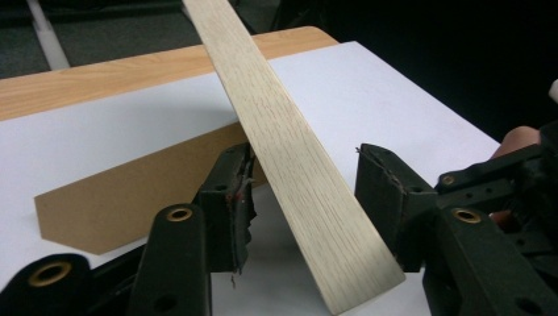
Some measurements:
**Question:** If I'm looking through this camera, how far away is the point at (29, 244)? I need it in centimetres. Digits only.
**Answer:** 21.9

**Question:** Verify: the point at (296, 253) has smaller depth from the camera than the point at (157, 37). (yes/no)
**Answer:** Yes

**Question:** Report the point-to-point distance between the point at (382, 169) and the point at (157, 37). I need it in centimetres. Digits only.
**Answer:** 173.4

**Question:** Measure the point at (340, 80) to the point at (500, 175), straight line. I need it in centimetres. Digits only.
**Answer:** 34.1

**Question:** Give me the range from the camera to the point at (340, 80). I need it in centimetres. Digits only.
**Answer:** 46.4

